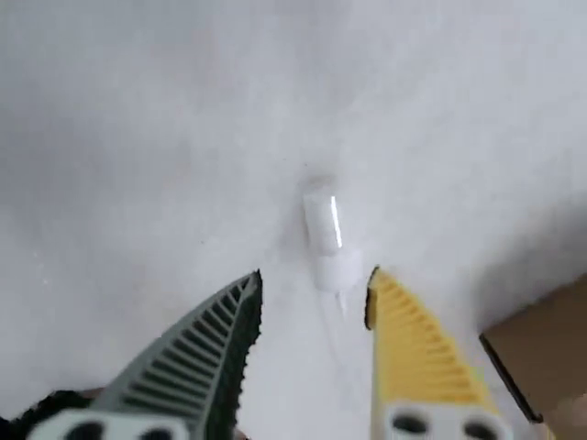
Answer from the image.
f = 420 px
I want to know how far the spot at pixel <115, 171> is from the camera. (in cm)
17.6 centimetres
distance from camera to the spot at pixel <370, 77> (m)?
0.164 metres
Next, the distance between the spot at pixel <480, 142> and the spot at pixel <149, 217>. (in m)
0.146 metres
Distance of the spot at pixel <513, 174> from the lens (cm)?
18.3 centimetres
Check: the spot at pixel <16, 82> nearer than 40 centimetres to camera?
yes
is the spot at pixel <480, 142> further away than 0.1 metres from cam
yes
